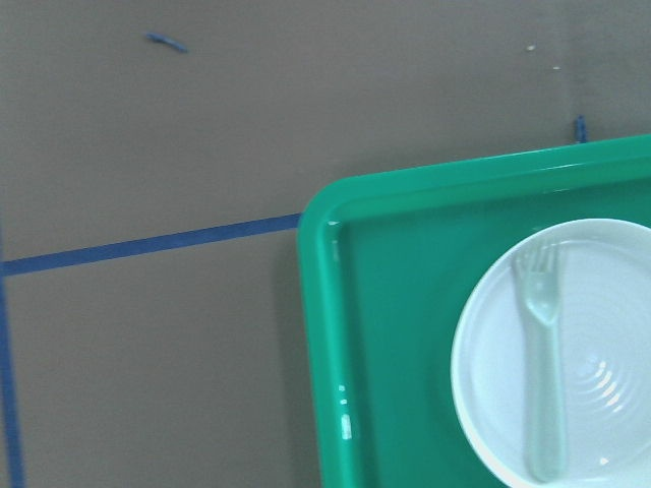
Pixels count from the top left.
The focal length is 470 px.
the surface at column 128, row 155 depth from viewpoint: 319 mm
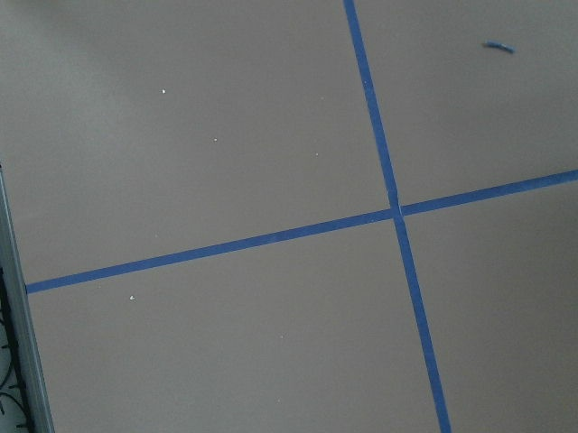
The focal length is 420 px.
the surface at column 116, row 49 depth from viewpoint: 439 mm
